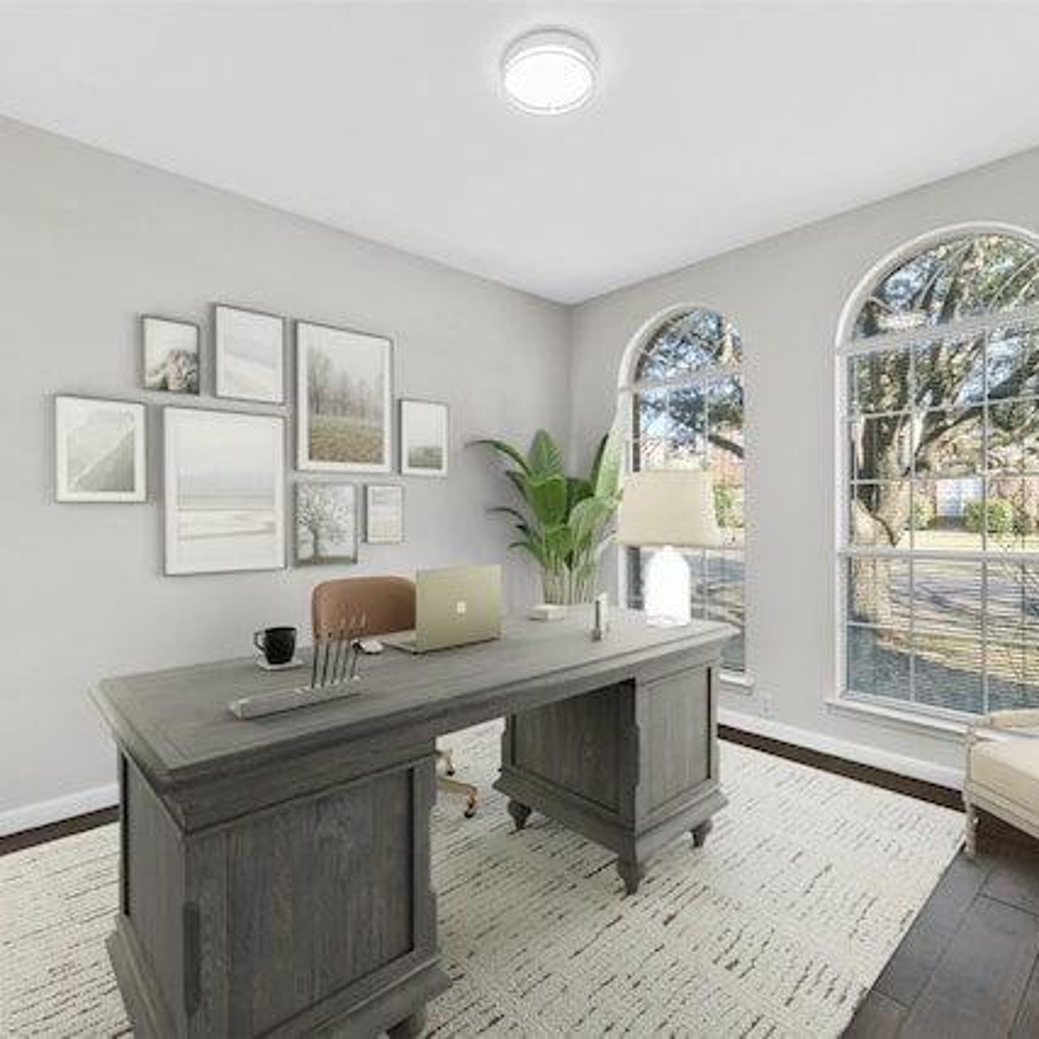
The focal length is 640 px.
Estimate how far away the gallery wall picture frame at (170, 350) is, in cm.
296.9
